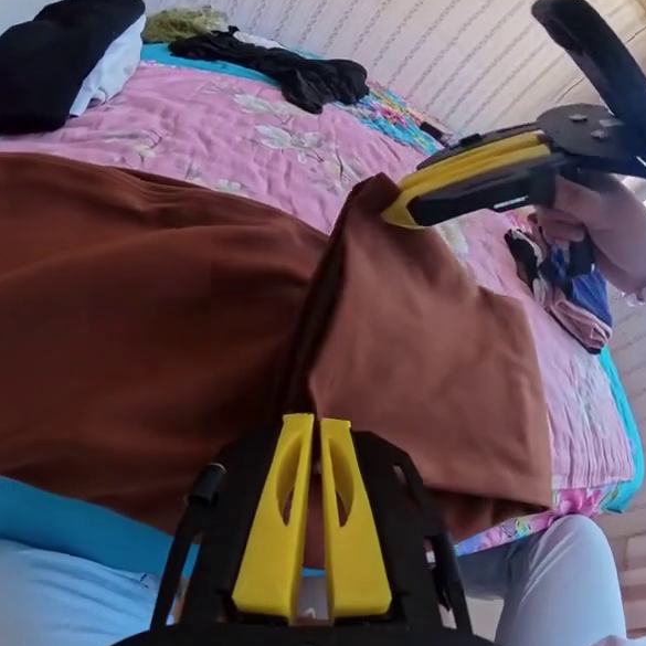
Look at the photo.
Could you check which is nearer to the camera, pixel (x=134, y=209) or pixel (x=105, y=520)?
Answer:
pixel (x=105, y=520)
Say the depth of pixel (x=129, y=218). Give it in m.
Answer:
0.214
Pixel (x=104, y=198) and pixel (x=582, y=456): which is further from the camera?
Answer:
pixel (x=582, y=456)
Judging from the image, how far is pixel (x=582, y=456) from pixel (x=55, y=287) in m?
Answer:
0.697
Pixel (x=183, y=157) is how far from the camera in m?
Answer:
0.315
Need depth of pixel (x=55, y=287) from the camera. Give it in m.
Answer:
0.144
